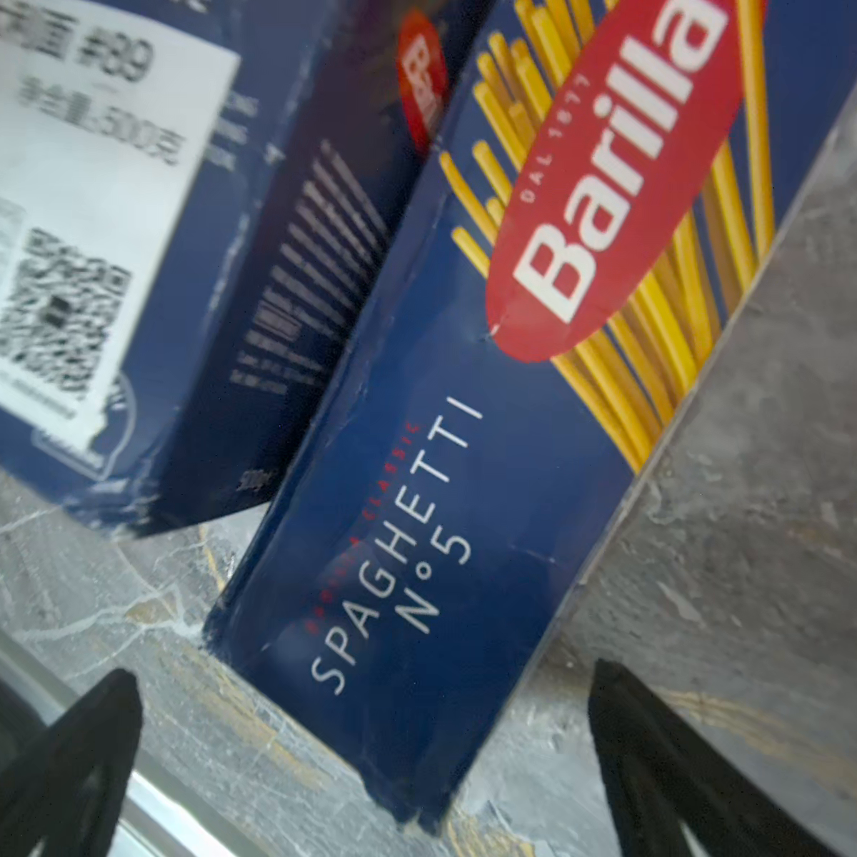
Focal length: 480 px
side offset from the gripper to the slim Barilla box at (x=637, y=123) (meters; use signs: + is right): +0.050
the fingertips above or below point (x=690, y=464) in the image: below
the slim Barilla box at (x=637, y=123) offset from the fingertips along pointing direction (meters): 0.041
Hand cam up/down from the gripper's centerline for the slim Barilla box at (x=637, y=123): up
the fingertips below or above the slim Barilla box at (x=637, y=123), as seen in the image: below
